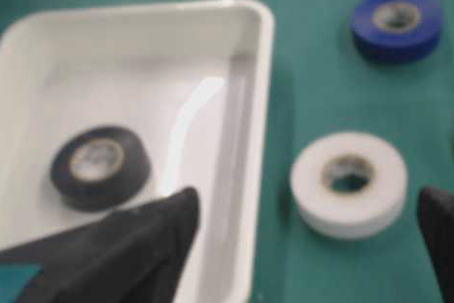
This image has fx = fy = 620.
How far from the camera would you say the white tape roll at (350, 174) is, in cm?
43.0
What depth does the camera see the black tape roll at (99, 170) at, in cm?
43.3
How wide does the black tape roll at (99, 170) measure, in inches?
2.5
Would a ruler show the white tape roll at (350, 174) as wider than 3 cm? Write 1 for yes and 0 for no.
1
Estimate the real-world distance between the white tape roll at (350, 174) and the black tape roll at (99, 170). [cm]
17.5
